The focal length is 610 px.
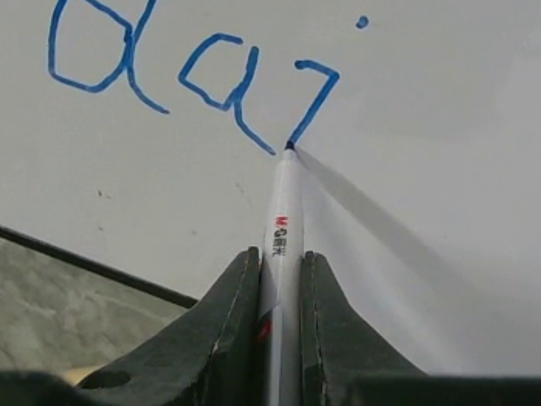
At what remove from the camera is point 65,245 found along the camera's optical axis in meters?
0.237

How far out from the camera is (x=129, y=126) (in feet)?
0.664

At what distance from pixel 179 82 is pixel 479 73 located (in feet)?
0.292

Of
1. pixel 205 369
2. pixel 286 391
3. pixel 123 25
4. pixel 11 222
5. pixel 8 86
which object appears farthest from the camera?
pixel 11 222

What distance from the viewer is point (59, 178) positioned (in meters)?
0.222

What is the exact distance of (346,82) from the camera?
0.173 m

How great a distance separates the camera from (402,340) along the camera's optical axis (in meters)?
0.211

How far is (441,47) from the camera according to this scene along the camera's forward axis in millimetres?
161

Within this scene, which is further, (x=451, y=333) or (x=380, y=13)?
(x=451, y=333)

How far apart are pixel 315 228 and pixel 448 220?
0.140 ft

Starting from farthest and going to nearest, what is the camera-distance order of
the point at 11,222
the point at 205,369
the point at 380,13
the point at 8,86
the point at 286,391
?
the point at 11,222
the point at 8,86
the point at 380,13
the point at 286,391
the point at 205,369

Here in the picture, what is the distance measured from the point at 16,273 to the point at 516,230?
0.713ft

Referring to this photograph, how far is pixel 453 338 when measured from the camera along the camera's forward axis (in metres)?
0.205

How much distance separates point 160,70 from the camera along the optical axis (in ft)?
0.622

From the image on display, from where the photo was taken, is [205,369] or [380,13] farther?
[380,13]

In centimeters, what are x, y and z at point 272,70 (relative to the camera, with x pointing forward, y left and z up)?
(17.9, -0.1, 3.9)

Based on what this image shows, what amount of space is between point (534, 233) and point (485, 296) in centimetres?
2.8

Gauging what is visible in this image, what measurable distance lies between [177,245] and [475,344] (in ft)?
0.356

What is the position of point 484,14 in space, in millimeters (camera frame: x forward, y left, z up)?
(154, -55, 49)

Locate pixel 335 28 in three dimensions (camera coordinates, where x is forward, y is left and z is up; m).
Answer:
(0.167, -0.018, 0.048)

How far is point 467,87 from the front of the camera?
0.164m

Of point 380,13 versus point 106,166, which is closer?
point 380,13
